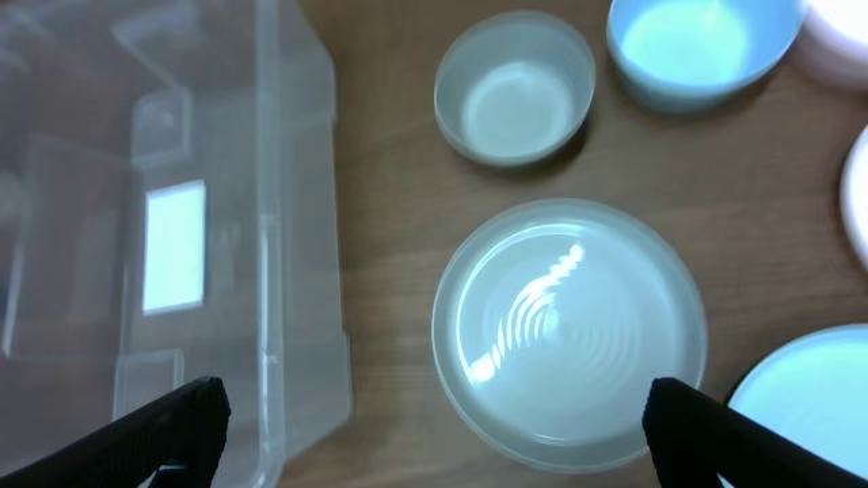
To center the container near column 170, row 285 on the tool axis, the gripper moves 0.259 m left and 0.147 m down.
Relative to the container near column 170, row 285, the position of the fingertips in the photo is lower.
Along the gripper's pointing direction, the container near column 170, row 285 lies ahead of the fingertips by 0.302 m.
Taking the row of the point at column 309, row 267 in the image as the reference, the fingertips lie below it.
